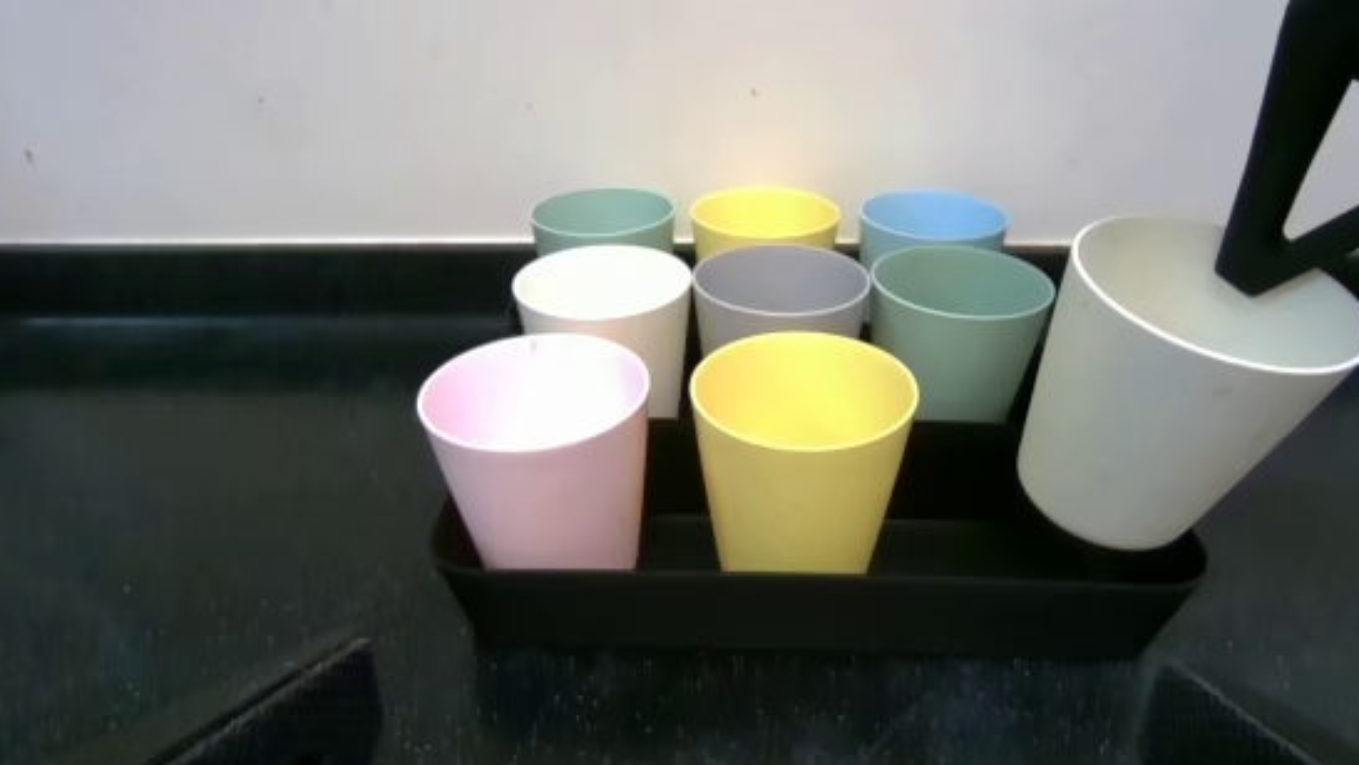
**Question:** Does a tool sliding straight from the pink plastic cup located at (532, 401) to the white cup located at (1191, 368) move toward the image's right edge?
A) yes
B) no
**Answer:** A) yes

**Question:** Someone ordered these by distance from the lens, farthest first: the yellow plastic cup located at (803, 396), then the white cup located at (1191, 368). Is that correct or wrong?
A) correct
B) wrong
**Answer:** A) correct

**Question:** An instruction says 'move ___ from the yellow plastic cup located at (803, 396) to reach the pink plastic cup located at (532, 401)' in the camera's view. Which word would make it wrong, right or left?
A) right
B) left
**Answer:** A) right

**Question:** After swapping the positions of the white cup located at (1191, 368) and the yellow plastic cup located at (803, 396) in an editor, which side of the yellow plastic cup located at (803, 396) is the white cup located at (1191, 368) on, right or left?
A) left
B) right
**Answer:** A) left

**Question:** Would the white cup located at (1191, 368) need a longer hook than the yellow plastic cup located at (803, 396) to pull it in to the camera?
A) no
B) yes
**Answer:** A) no

